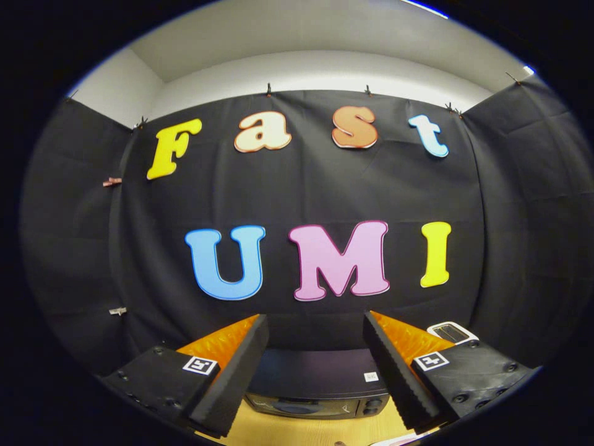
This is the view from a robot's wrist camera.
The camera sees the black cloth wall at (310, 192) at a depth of 28 in.
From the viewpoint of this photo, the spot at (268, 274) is 27 in away.
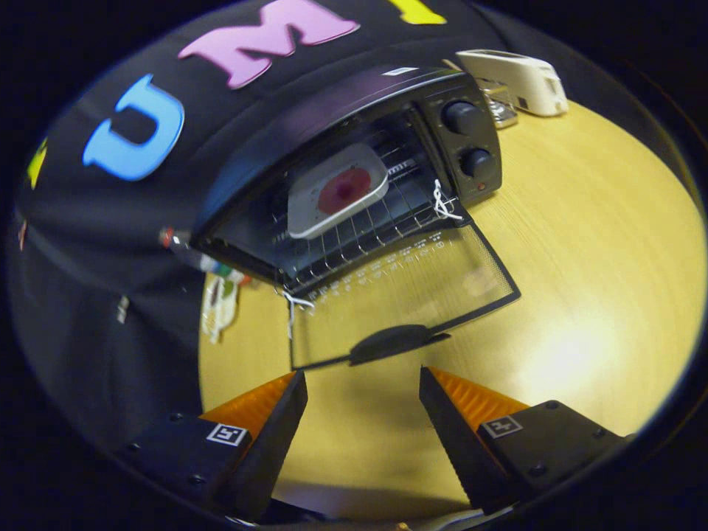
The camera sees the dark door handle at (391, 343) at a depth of 10 in.
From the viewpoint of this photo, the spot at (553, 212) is 8 in away.
